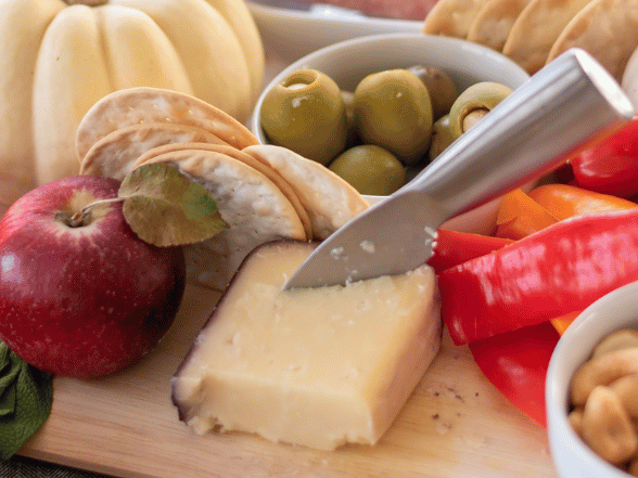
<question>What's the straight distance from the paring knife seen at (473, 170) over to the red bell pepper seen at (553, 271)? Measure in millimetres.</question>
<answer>Just about 37 millimetres.</answer>
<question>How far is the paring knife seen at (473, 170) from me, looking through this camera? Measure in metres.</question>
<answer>Close to 0.410 metres.</answer>
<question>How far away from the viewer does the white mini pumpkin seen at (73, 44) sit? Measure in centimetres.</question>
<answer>Its depth is about 45.8 centimetres.</answer>
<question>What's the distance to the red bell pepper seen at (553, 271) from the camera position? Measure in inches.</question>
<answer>Estimated at 16.6 inches.</answer>
